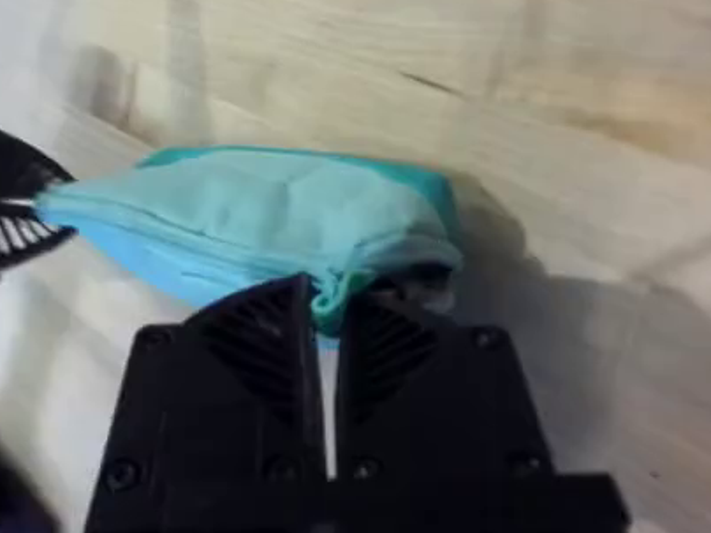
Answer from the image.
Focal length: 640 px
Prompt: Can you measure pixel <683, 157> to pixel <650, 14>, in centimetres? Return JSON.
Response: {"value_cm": 5.5}

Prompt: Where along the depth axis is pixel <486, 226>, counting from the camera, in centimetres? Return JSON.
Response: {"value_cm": 28.4}

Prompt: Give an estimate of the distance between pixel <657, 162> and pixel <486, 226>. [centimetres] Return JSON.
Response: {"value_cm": 7.1}

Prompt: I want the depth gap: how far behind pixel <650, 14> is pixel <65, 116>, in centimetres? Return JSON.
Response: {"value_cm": 21.9}

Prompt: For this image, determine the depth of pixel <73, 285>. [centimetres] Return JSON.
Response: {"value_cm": 45.9}

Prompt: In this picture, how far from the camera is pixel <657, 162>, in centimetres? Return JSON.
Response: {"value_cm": 24.5}

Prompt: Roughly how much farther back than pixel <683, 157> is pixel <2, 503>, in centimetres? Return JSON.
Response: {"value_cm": 25.5}

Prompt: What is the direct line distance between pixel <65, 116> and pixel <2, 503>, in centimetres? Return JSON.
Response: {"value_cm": 30.5}

